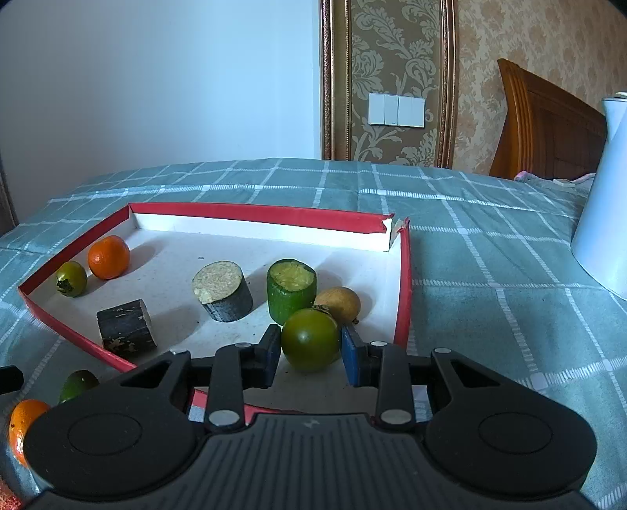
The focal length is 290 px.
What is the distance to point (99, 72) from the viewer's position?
59.8 cm

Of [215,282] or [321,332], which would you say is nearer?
[321,332]

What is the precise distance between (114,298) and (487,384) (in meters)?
0.270

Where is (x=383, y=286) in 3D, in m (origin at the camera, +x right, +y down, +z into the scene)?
(0.058, 0.019, 0.229)

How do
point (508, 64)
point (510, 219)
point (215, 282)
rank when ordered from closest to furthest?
point (215, 282) → point (510, 219) → point (508, 64)

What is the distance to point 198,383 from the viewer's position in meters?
0.086

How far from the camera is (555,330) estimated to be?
175 mm

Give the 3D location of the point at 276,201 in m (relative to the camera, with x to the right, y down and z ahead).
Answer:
(-0.046, -0.080, 0.387)

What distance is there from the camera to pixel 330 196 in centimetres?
39.9

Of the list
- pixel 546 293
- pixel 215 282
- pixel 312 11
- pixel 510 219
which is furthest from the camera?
pixel 312 11

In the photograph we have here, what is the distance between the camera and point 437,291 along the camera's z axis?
226 millimetres

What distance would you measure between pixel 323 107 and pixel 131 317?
713 millimetres

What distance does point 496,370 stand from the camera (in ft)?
0.512

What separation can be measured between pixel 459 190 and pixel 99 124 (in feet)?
3.362

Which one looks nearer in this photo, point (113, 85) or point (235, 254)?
point (235, 254)

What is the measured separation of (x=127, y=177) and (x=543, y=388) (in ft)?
2.556

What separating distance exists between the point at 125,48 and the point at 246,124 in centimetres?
49.8

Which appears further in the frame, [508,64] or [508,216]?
[508,64]

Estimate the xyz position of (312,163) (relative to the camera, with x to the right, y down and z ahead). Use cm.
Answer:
(0.3, -18.9, 54.5)

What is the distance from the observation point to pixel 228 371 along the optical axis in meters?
0.076

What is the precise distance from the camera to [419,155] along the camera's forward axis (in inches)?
31.85

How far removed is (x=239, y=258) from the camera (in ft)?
0.868

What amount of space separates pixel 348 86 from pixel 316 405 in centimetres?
76.5
